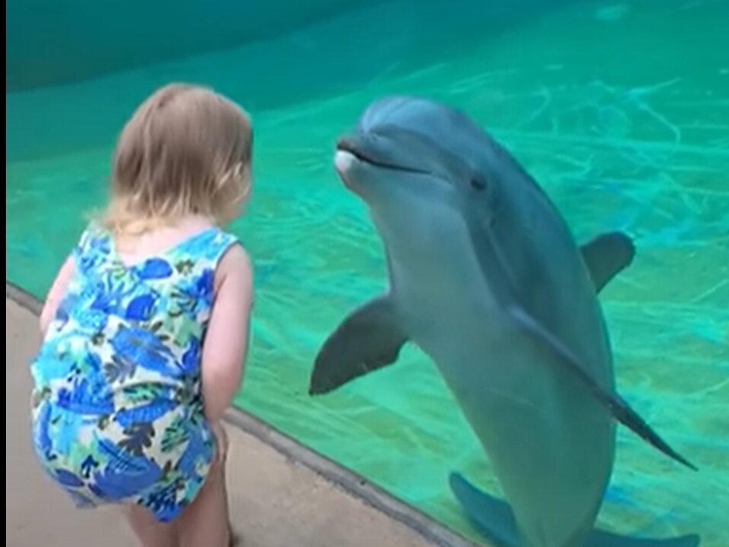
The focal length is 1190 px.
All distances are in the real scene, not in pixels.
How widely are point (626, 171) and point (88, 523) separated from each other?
311cm

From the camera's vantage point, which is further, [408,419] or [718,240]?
[718,240]

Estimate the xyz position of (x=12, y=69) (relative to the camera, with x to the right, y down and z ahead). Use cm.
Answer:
(-235, -136, 806)

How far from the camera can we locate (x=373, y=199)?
2.46 metres

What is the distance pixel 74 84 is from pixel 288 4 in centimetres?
186

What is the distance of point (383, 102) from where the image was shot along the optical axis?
250 centimetres

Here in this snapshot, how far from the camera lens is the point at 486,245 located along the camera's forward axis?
258 cm

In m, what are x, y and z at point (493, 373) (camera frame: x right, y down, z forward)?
(0.30, 0.23, 2.74)

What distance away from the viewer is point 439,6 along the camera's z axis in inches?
348

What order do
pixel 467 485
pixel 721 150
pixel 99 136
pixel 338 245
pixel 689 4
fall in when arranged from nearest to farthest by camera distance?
pixel 467 485 < pixel 338 245 < pixel 721 150 < pixel 99 136 < pixel 689 4

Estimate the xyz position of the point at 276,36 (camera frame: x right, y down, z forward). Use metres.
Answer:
(-0.67, -1.80, 9.10)

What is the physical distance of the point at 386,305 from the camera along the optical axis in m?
2.80

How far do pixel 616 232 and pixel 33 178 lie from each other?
4.41 meters

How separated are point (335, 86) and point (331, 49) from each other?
1.21m

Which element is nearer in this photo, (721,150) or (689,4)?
(721,150)

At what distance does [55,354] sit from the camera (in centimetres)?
241

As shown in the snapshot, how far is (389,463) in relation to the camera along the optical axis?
3.53 meters

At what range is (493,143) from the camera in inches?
104

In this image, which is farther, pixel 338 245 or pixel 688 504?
pixel 338 245

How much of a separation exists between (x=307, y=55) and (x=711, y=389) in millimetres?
5411

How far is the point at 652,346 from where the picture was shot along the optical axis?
13.1ft

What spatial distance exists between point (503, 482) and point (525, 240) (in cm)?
72

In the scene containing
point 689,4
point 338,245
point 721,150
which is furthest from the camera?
point 689,4
